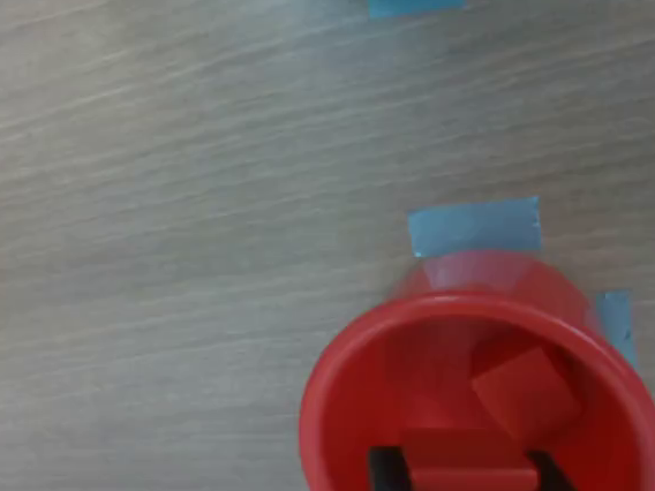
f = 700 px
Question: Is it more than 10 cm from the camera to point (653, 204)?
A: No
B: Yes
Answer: B

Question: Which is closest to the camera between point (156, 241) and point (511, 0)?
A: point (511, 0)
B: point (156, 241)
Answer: A

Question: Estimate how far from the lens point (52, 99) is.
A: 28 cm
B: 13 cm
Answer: A

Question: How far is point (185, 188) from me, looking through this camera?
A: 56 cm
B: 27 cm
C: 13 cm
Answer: B

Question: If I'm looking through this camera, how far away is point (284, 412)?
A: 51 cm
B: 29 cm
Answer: B

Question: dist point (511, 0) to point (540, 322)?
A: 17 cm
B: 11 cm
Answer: B

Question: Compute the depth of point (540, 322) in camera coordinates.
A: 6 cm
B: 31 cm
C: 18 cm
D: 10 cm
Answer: C

